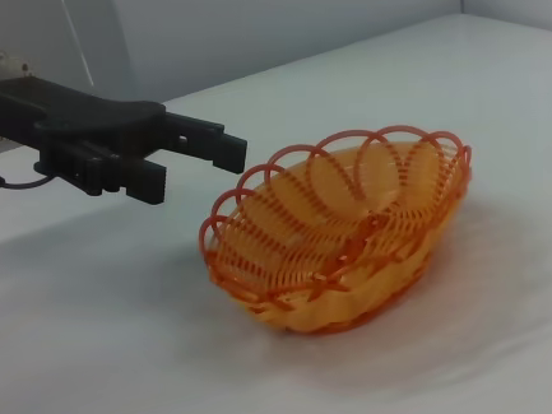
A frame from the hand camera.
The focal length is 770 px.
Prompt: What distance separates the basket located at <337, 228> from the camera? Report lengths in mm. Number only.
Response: 452

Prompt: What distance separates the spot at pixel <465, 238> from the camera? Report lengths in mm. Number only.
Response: 437

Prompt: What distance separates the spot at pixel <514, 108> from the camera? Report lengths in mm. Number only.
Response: 598

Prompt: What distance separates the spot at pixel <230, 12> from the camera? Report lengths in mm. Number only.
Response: 832

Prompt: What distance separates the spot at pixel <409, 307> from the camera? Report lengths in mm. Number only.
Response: 389

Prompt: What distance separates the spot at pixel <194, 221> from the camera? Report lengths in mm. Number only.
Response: 543

